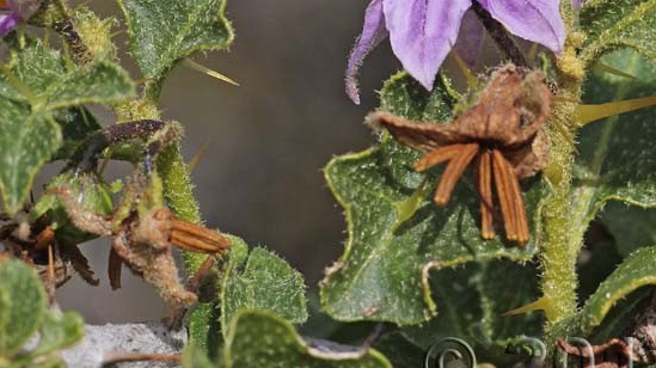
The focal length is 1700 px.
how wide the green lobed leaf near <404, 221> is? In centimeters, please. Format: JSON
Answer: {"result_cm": 1.7}
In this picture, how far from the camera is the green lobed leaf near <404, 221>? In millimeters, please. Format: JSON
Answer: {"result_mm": 120}
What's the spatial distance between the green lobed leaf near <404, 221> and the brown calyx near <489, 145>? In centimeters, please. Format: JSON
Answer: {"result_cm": 0.9}
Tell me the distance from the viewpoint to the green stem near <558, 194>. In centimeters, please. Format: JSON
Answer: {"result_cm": 12.2}
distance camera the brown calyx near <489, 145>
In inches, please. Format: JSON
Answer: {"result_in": 4.5}
